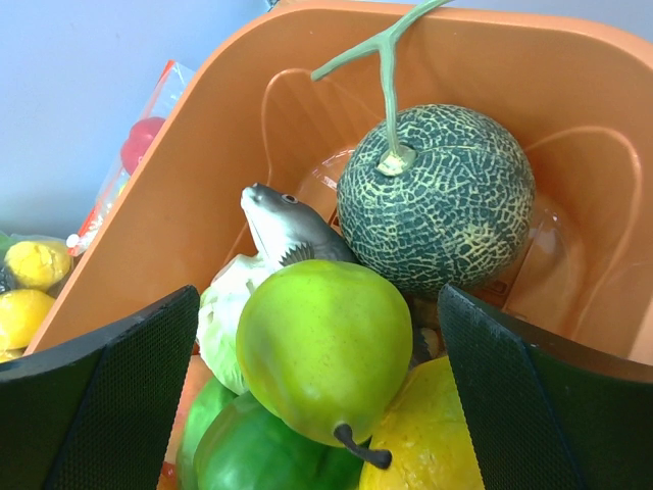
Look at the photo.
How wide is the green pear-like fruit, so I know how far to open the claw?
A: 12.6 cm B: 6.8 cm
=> B
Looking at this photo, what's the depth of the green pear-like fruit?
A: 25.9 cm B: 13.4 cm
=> B
